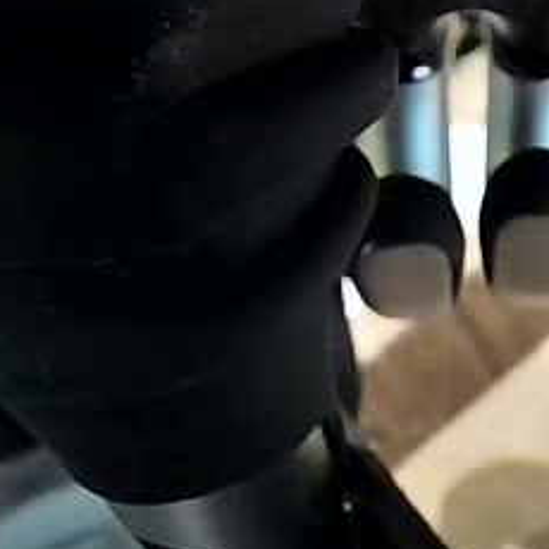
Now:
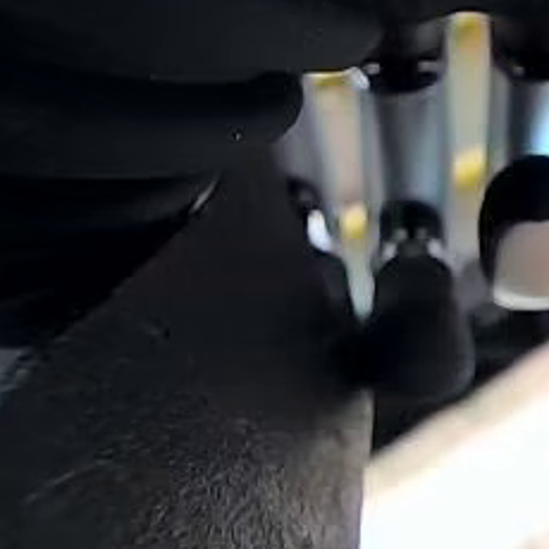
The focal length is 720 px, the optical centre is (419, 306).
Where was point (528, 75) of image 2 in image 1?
on the gripper
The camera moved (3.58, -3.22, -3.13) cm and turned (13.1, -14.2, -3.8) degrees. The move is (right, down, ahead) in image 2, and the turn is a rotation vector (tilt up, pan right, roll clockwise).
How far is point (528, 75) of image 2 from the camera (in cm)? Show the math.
In image 1: it moves with the camera, so can't triangulate
Estimated depth ≈ 11.7 cm
